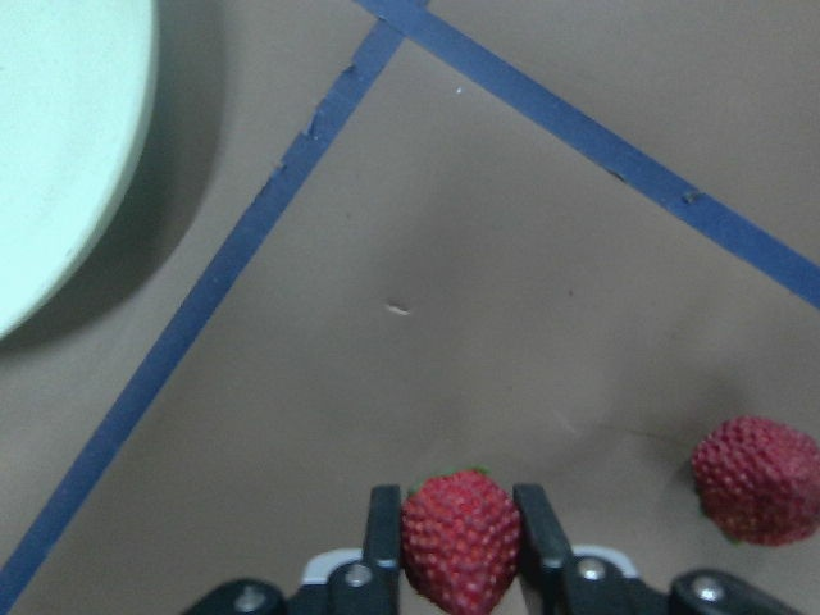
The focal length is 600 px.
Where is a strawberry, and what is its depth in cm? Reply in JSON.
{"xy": [756, 468], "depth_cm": 14.3}
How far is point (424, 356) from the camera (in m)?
0.176
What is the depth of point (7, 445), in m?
0.184
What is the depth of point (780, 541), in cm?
14.5
